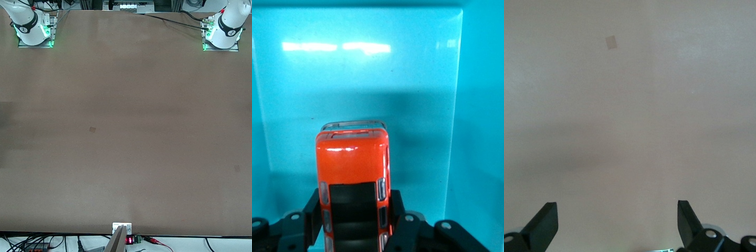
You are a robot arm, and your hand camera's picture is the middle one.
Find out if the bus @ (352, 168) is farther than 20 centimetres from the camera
No.
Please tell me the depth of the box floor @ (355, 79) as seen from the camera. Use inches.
Roughly 8.7 inches.
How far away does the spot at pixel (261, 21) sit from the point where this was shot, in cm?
Roughly 20.1 centimetres.
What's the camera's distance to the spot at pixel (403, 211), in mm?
Roughly 124 millimetres.
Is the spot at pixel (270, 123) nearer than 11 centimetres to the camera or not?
No.
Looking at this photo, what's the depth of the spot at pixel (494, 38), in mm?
Roughly 164 millimetres.
